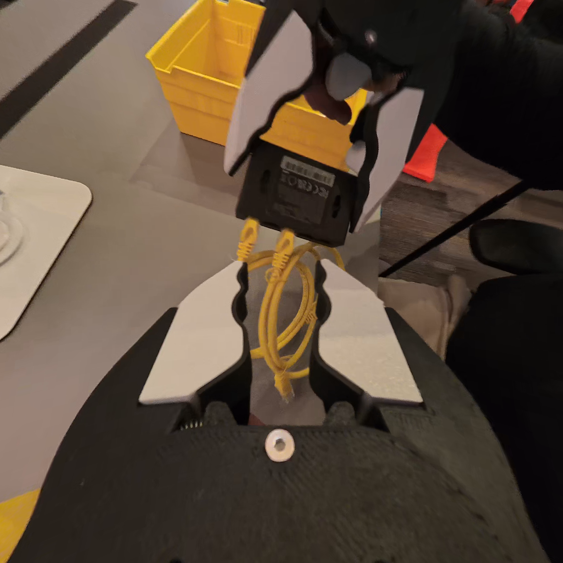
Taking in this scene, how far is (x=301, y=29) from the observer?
130 millimetres

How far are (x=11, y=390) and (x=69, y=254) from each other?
15.2cm

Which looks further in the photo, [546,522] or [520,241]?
[520,241]

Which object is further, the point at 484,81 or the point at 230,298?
the point at 484,81

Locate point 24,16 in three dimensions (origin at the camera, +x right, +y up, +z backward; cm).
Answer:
(-48.5, 50.0, -44.5)

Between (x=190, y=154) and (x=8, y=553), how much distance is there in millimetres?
432

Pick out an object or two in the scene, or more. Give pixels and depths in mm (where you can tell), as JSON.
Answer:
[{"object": "switch", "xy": [292, 195], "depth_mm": 168}, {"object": "black chair", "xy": [517, 243], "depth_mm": 303}, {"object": "yellow bin", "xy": [207, 76]}]

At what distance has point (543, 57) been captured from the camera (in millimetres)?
200

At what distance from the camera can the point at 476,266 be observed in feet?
4.08

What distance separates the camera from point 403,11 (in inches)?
4.90

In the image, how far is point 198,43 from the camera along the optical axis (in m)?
0.38

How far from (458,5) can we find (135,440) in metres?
0.23

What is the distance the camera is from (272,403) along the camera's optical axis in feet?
0.85

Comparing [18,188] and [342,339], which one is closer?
[342,339]

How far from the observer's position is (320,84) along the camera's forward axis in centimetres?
17.8

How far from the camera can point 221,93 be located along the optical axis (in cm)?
30.6

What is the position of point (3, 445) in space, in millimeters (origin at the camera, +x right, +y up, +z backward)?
(-256, -151, -218)

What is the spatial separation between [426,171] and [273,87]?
1.64 meters
